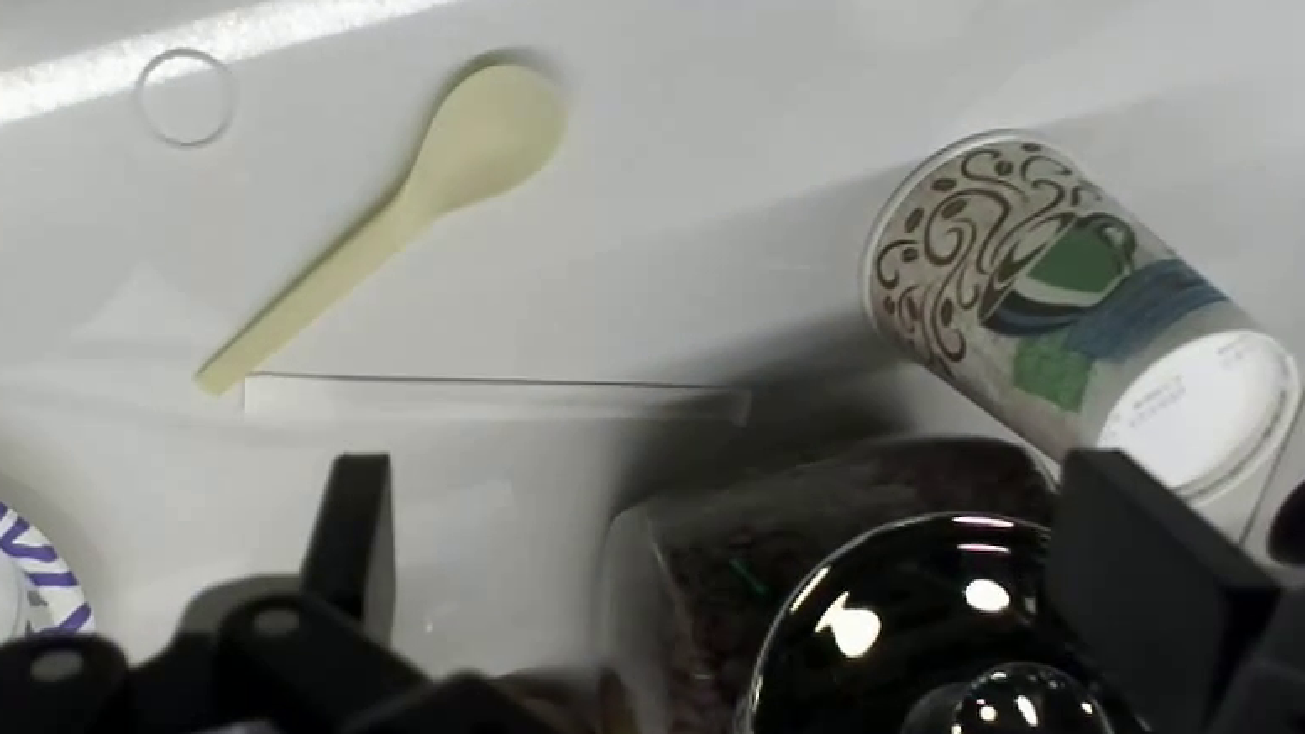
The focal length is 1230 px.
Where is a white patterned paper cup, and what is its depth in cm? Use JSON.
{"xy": [1028, 289], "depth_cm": 35.9}
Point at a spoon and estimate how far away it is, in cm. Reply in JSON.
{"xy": [491, 141], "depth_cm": 37.1}
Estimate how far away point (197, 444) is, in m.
0.41
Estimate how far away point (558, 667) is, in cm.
48.9
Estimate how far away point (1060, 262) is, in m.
0.36
